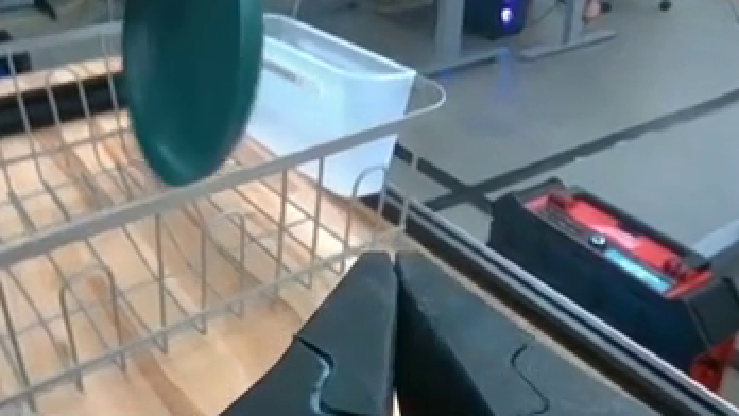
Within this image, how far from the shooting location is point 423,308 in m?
0.085

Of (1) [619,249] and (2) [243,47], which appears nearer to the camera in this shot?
(2) [243,47]

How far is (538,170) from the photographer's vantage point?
2.415 metres

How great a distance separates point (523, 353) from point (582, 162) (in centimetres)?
250.8

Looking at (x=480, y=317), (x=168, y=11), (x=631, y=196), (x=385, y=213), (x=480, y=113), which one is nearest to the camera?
(x=480, y=317)

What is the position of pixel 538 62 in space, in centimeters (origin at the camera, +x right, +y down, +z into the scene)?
(82.0, -71.2, 335.5)

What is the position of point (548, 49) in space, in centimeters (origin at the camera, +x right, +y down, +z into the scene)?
(90.3, -80.1, 347.1)

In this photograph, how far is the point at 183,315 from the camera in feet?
1.601

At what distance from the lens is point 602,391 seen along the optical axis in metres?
0.066

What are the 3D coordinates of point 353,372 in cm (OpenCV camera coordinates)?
(-0.2, 1.6, 6.9)

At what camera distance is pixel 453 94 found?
3.008 meters

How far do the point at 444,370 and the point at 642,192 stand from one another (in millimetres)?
2383

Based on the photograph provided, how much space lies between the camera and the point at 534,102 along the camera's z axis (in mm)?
2917

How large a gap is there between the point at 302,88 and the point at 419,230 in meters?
0.148

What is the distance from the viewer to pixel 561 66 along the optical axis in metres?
3.297

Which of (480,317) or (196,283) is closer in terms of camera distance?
(480,317)

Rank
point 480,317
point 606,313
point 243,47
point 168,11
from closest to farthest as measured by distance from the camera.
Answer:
1. point 480,317
2. point 243,47
3. point 168,11
4. point 606,313

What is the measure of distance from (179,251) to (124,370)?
12.8 centimetres

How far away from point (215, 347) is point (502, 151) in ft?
7.115

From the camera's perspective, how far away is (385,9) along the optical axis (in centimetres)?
398.8

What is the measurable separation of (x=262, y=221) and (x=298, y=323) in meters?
0.129

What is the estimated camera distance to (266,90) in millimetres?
570

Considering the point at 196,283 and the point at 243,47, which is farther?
the point at 196,283
